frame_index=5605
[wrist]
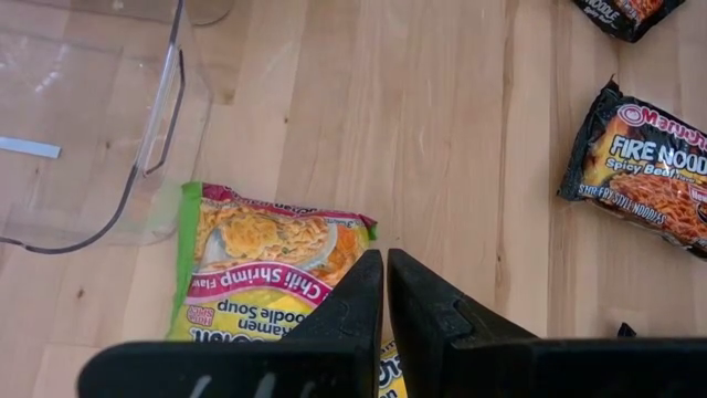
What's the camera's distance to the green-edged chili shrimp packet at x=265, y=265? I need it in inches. Its depth is about 9.5 inches.
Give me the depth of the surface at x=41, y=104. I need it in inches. I'd estimate 10.6 inches.
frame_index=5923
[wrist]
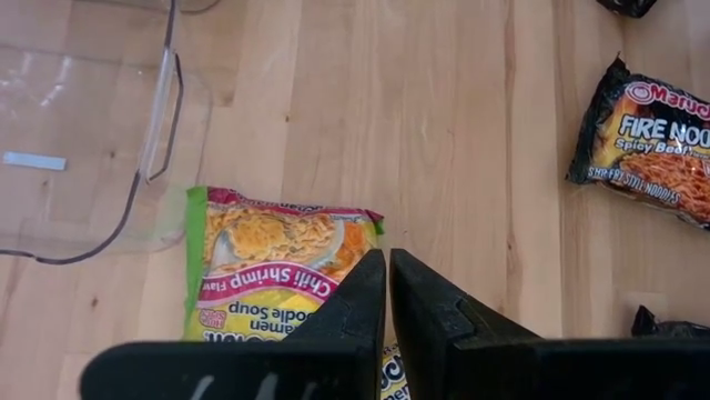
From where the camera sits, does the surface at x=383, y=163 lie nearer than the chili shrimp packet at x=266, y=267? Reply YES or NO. NO
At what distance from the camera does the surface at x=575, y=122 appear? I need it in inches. Around 12.5 inches.
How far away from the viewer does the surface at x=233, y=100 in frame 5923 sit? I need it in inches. Approximately 11.4 inches.
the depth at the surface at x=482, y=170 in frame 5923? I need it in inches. Close to 11.9 inches.
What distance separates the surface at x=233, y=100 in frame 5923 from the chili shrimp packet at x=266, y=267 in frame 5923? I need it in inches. About 5.6 inches, straight-line.
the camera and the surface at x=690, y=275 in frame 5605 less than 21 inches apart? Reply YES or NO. YES
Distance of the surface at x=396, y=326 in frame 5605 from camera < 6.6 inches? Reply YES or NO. YES
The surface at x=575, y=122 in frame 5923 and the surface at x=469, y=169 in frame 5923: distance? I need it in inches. About 4.4 inches, straight-line.
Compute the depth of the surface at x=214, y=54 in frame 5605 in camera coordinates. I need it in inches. The camera is 11.6 inches from the surface at x=214, y=54 in frame 5605.
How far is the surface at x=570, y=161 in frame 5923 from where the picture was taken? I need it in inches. That's 12.2 inches.
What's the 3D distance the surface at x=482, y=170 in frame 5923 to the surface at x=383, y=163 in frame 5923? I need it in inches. Close to 3.3 inches.
